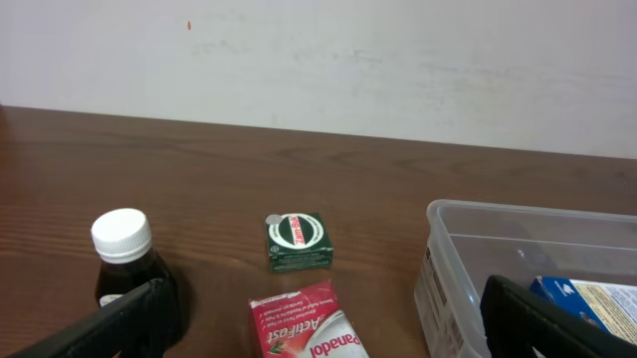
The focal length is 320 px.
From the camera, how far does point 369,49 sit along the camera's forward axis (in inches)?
21.19

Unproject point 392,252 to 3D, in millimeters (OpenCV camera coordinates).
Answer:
(80, 81, 361)

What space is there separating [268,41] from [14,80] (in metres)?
0.453

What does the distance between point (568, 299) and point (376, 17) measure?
451mm

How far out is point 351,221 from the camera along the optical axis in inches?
15.72

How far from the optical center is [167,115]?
59.8cm

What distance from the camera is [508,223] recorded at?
0.282 meters

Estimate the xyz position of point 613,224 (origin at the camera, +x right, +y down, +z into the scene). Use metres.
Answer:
(0.259, 0.040, 0.283)

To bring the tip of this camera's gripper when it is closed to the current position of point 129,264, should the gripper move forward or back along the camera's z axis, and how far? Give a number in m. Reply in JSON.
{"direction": "forward", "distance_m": 0.101}

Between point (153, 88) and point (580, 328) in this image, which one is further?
point (153, 88)

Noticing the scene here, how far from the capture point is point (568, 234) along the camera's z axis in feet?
0.945

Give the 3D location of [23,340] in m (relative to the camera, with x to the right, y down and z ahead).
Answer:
(-0.222, 0.121, 0.240)

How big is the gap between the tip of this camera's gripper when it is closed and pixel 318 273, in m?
0.236

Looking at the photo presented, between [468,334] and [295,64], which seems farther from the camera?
[295,64]

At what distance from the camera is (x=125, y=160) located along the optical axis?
0.469m

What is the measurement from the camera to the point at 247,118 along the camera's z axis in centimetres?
60.2

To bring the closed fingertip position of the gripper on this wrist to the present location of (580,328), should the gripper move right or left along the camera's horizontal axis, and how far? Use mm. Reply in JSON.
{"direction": "right", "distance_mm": 51}

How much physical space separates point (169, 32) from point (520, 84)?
60.7 cm

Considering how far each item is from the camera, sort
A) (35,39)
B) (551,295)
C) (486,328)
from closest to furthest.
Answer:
1. (486,328)
2. (551,295)
3. (35,39)

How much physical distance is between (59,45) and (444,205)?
64.7 cm

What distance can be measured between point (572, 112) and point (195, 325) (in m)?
0.710

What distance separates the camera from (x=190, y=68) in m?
0.552

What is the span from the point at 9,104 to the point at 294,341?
70.4cm

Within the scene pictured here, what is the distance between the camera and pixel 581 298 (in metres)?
0.286

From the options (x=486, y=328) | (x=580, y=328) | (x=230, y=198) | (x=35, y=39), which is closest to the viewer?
(x=580, y=328)

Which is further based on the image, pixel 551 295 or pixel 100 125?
pixel 100 125

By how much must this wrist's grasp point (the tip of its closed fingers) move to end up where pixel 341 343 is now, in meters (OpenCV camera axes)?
(0.016, 0.080, 0.128)
